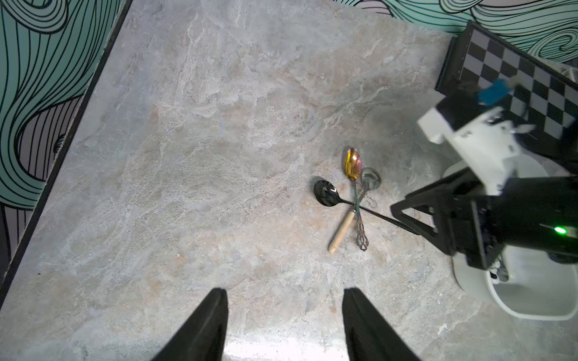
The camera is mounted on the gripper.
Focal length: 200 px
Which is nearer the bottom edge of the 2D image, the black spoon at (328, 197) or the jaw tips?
the jaw tips
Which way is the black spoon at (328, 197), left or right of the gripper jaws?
right
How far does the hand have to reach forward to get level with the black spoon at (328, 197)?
23.0 centimeters
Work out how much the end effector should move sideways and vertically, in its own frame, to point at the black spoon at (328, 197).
right 7.2 centimeters, down 8.4 centimeters
